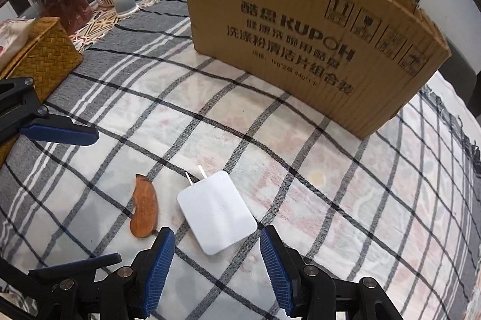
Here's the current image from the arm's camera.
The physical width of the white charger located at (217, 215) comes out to 44 mm.
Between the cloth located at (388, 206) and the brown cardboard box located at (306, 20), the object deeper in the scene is the cloth.
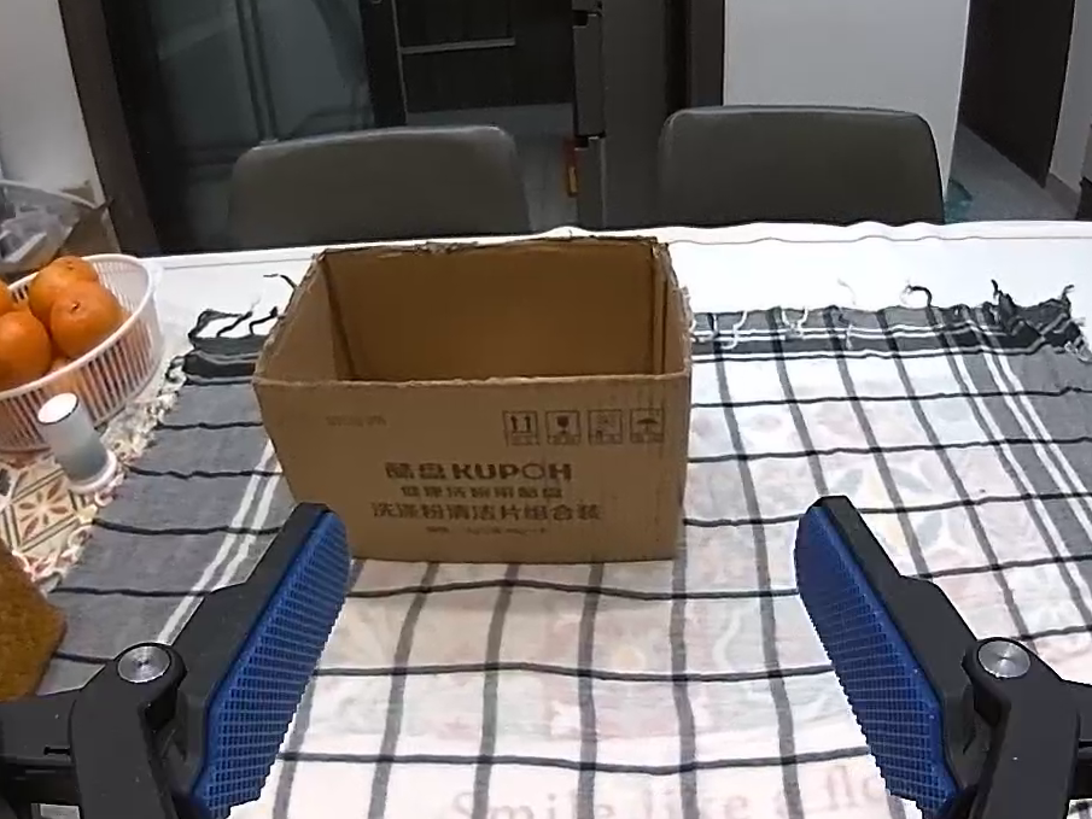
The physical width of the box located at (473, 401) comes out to 228 mm.
